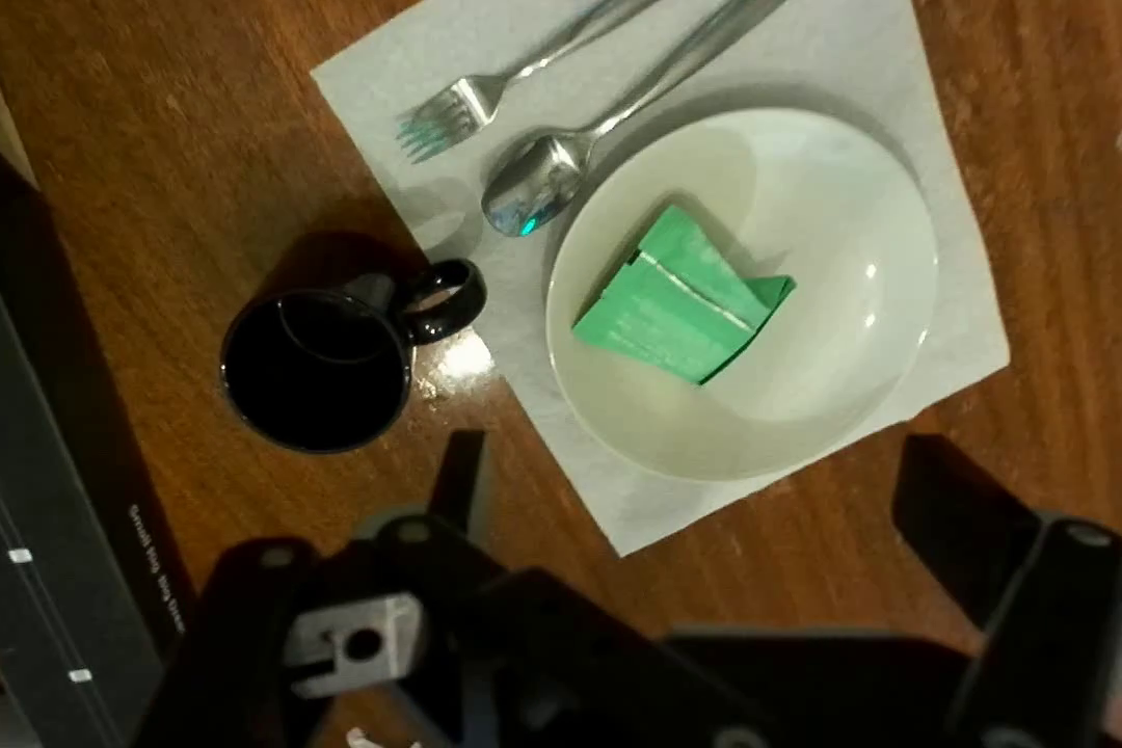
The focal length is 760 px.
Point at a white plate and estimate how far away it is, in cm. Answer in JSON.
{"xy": [801, 195], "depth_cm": 41.4}
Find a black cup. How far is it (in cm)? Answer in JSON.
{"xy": [325, 334], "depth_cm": 41.9}
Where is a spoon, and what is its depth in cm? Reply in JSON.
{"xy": [533, 188], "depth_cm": 38.2}
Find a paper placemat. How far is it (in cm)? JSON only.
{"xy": [833, 60], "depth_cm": 39.4}
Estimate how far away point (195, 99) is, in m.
0.373
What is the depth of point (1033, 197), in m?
0.440
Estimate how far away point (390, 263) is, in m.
0.413
